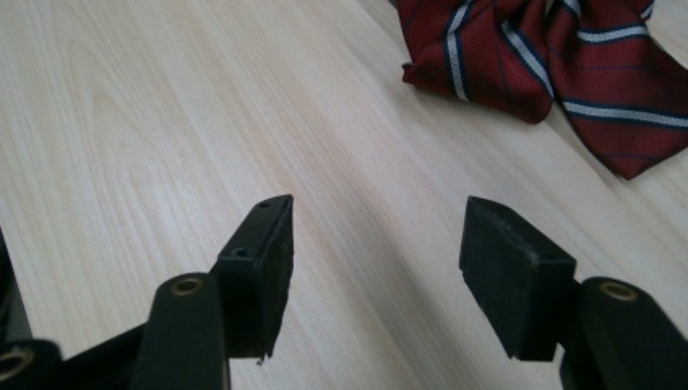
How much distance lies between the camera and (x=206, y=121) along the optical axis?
180mm

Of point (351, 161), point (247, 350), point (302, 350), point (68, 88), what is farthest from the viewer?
point (68, 88)

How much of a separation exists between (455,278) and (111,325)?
0.498 ft

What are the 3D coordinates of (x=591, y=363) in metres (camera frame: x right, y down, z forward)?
(0.041, 0.028, 0.058)

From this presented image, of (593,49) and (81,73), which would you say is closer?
(593,49)

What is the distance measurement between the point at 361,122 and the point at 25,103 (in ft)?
0.615

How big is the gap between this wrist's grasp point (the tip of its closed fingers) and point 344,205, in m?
0.050

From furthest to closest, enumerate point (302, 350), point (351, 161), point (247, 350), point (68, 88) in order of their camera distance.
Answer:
point (68, 88) > point (351, 161) > point (302, 350) > point (247, 350)

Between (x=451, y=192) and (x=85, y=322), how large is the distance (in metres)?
0.174

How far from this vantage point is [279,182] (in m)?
0.167

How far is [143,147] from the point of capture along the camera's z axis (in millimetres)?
179

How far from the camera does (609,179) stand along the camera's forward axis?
154mm

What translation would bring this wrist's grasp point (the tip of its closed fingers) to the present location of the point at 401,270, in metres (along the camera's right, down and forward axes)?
(0.016, 0.026, 0.039)

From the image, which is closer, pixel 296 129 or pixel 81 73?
pixel 296 129

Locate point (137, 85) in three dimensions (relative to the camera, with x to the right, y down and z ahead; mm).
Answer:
(-112, -59, 190)

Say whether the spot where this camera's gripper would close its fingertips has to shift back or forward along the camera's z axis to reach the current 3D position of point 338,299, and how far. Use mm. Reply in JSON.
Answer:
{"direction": "forward", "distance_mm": 38}

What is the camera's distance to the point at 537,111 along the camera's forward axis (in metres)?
0.154

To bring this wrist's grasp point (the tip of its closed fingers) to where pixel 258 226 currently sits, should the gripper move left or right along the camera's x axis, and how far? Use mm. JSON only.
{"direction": "left", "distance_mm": 29}

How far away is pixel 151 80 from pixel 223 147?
2.39 inches

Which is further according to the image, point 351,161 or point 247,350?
point 351,161

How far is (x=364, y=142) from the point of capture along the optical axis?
0.554 feet

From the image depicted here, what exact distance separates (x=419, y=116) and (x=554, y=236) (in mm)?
79

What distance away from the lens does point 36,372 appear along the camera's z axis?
0.166 ft

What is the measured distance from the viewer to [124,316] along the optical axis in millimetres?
156

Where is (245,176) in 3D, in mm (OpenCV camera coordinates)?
(-47, -9, 169)

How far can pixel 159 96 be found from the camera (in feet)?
0.613

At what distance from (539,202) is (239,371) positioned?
0.147 m
